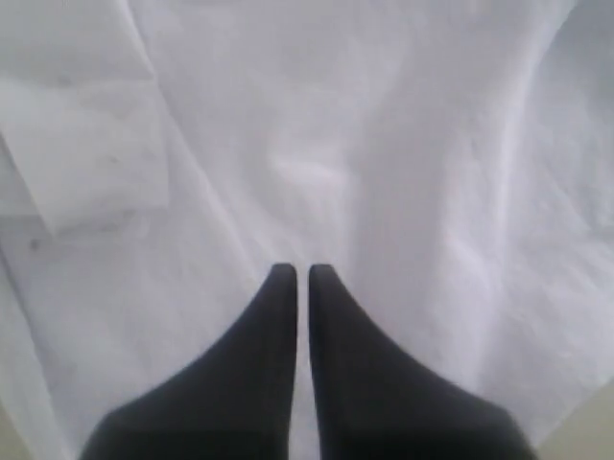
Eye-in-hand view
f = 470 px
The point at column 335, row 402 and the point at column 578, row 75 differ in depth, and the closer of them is the point at column 335, row 402.
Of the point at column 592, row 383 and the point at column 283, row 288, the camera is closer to the point at column 283, row 288.
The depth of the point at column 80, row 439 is 16 cm.
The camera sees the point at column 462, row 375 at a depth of 20 cm.
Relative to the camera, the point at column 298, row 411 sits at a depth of 18 cm.
